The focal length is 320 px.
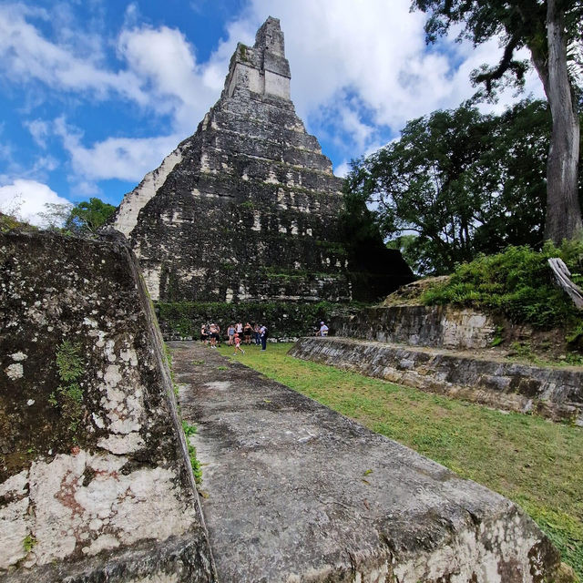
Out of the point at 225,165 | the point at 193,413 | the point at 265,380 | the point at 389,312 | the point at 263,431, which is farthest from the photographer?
the point at 225,165

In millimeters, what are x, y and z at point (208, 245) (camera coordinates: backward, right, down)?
(-14602, -3834, -2116)

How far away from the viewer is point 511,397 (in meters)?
3.82

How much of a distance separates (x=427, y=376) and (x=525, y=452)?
2.57 m

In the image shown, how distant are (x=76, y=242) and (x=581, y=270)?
6653 mm

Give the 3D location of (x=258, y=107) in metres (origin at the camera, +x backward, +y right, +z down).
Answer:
(-19.23, -2.01, -11.18)

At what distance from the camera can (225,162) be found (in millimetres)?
16469

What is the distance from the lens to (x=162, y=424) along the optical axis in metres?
1.07

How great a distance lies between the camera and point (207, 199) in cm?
1527

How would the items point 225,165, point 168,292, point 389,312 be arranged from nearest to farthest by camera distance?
point 389,312, point 168,292, point 225,165

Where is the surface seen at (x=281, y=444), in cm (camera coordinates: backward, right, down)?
(-180, -6, 87)

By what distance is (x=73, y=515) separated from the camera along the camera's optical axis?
90cm

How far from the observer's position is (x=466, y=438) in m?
2.87

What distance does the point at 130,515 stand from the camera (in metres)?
0.94

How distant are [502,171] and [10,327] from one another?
1659cm

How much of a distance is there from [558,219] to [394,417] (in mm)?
9303

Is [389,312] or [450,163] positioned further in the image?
[450,163]

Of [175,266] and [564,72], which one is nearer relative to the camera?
[564,72]

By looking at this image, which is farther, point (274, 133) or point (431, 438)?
point (274, 133)

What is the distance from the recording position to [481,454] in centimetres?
253

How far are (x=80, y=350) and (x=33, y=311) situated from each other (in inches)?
7.9

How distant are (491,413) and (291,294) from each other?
39.3 ft

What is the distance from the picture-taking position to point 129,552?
34.6 inches
